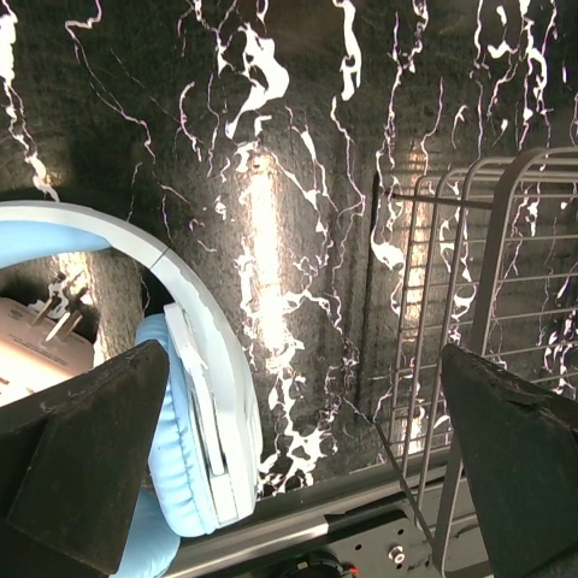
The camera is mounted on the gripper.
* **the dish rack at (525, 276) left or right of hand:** Right
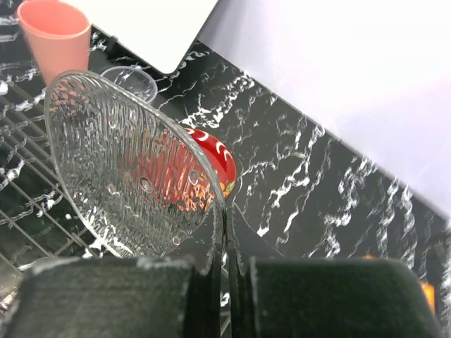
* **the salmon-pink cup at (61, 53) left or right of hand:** Left
